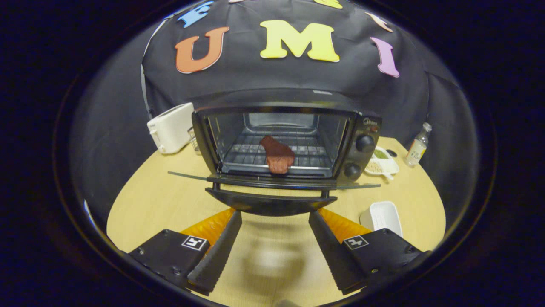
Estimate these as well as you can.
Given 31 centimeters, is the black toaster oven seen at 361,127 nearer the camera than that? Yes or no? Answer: yes
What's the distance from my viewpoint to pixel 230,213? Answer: 12.6 centimeters
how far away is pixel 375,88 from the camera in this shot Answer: 45.8 centimeters
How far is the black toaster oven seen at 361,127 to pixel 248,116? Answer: 34.3 centimeters
